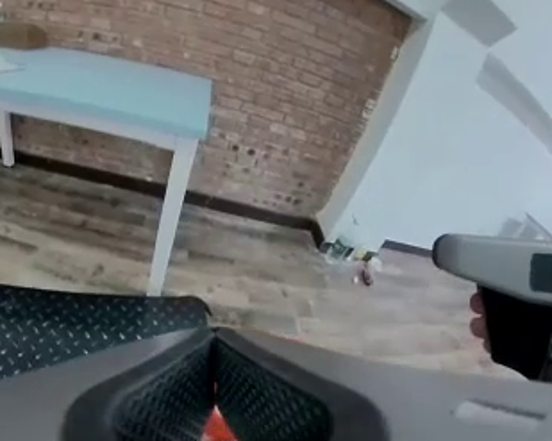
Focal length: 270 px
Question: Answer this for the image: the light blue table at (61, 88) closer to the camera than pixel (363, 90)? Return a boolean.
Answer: true

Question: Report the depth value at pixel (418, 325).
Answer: Around 1.52 m.

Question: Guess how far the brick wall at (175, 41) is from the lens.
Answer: Maybe 1.04 m.

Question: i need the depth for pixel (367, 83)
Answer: About 1.35 m from the camera.

